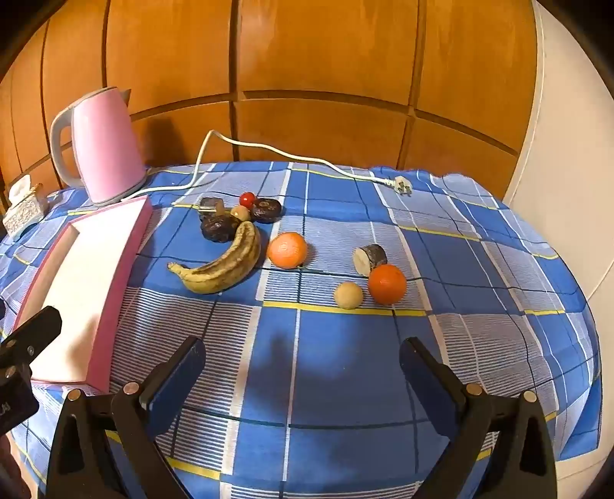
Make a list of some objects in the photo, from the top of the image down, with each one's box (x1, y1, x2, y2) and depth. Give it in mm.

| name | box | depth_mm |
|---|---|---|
| blue plaid tablecloth | [0, 162, 602, 499] | 157 |
| red cherry tomato | [239, 192, 256, 209] | 323 |
| dark brown dried fruit | [251, 198, 282, 223] | 302 |
| small beige ball | [230, 205, 250, 221] | 297 |
| dark brown dried fruit | [201, 214, 241, 243] | 261 |
| yellow banana | [167, 221, 261, 294] | 212 |
| orange fruit | [267, 232, 308, 269] | 228 |
| orange fruit | [368, 264, 407, 305] | 207 |
| small beige ball | [333, 282, 363, 309] | 208 |

